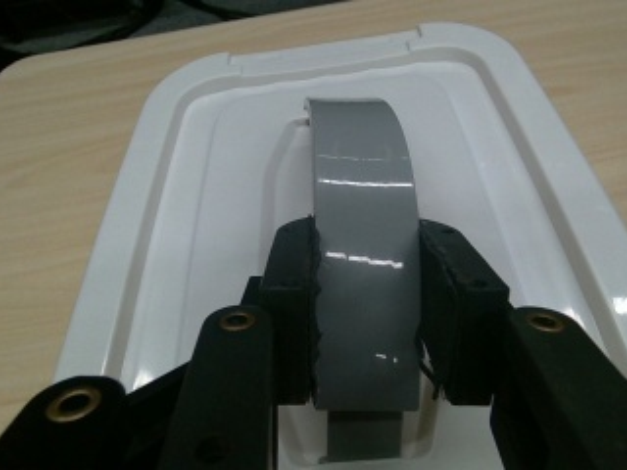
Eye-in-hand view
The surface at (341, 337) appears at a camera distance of 10 centimetres.
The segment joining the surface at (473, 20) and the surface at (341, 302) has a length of 25 centimetres.
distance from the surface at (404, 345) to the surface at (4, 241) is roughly 22 centimetres
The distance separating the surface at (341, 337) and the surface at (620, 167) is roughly 19 centimetres.
